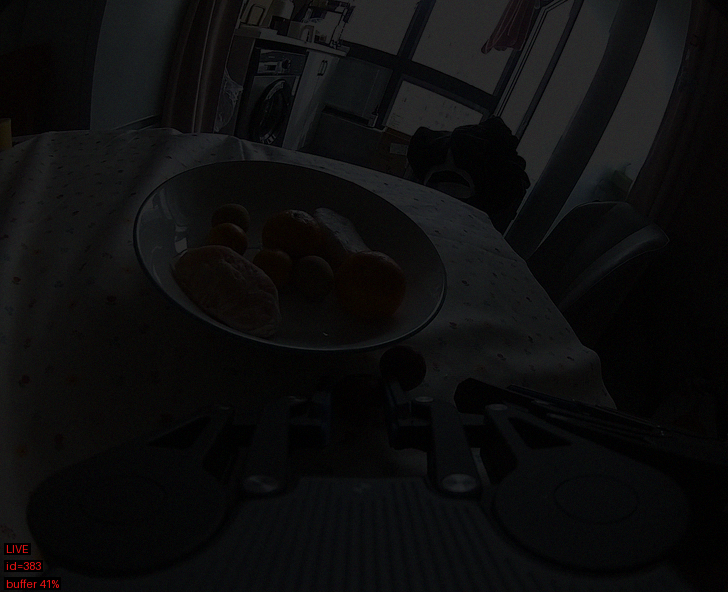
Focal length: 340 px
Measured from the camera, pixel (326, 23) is 74.2 in away.
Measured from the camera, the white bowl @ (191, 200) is 8.5 in away.
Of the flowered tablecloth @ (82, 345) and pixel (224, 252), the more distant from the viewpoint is pixel (224, 252).
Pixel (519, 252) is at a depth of 47.6 in.
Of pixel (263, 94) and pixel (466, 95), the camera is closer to pixel (263, 94).
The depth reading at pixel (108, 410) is 4.7 in.
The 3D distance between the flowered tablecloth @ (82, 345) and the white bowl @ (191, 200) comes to 5.1 in.
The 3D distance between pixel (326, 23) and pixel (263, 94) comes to 46.8 in.
